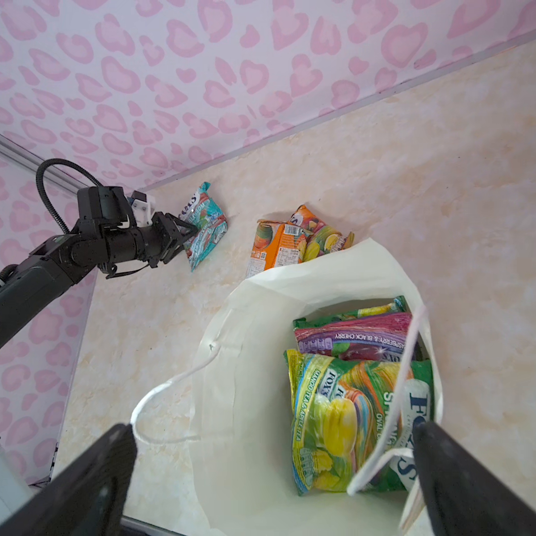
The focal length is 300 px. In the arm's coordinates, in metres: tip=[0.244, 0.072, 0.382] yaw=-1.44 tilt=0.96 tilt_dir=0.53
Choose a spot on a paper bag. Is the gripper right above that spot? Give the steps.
Paper bag: pixel (253, 371)
Spot straight below the gripper: (387, 413)
Error right in the picture ≈ -0.129 m
Error up in the picture ≈ 0.039 m
Picture right, in the arm's axes = (cos(yaw), sin(yaw)) = (cos(-1.44), sin(-1.44)) = (0.130, -0.991)
Picture up, in the arm's axes = (-sin(yaw), cos(yaw)) = (0.991, 0.130)
Move = error right · picture right + error up · picture up = -0.129 · (0.130, -0.991) + 0.039 · (0.991, 0.130) = (0.022, 0.133) m
New position = tip + move = (0.244, 0.072) + (0.022, 0.133) = (0.266, 0.205) m
Distance to move = √(0.022² + 0.133²) = 0.135 m
Lined up (within 0.02 m)? 0.135 ≥ 0.02, so no
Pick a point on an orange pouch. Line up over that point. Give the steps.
Orange pouch: pixel (270, 248)
Spot straight below the gripper: (387, 413)
Error right in the picture ≈ -0.179 m
Error up in the picture ≈ 0.245 m
Picture right, in the arm's axes = (cos(yaw), sin(yaw)) = (cos(-1.44), sin(-1.44)) = (0.130, -0.991)
Picture up, in the arm's axes = (-sin(yaw), cos(yaw)) = (0.991, 0.130)
Move = error right · picture right + error up · picture up = -0.179 · (0.130, -0.991) + 0.245 · (0.991, 0.130) = (0.220, 0.209) m
New position = tip + move = (0.244, 0.072) + (0.220, 0.209) = (0.464, 0.281) m
Distance to move = √(0.220² + 0.209²) = 0.303 m
Lined up to begin with (within 0.02 m)? 0.303 ≥ 0.02, so no
